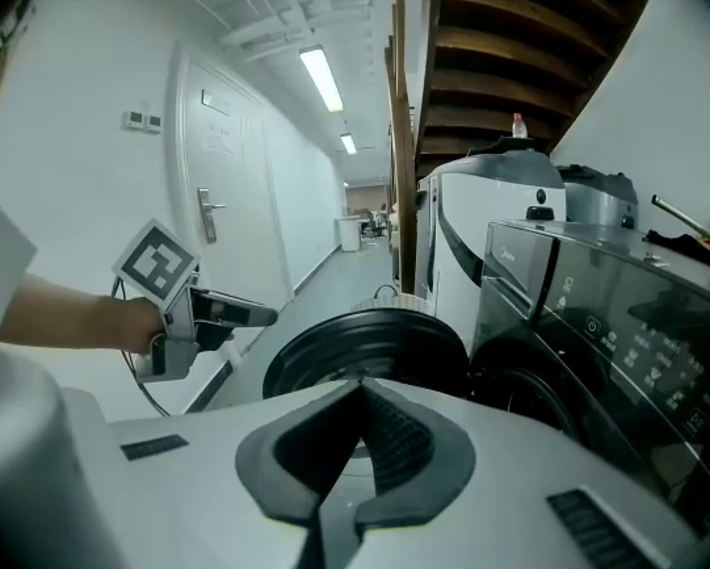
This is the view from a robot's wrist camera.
How far away does the spot at pixel [210, 322] sit from the point where this was shot?
(a) 0.19 meters (b) 0.34 meters
Answer: a
Now find how far the spot at pixel [242, 166] is from the spot at pixel [442, 270].
(a) 0.68 meters (b) 1.66 meters (c) 0.43 meters (d) 1.06 meters
Answer: b
Which is closer to where the photo was taken from, the spot at pixel [442, 270] or the spot at pixel [303, 241]?
(a) the spot at pixel [303, 241] (b) the spot at pixel [442, 270]
Answer: b
Next, the distance between the spot at pixel [282, 150] and the spot at pixel [303, 241].
(a) 2.39 meters (b) 4.93 meters (c) 1.16 meters
Answer: c
Of the spot at pixel [282, 150] and the spot at pixel [242, 166], is the latter farther from the camera?
(a) No (b) Yes
Answer: a
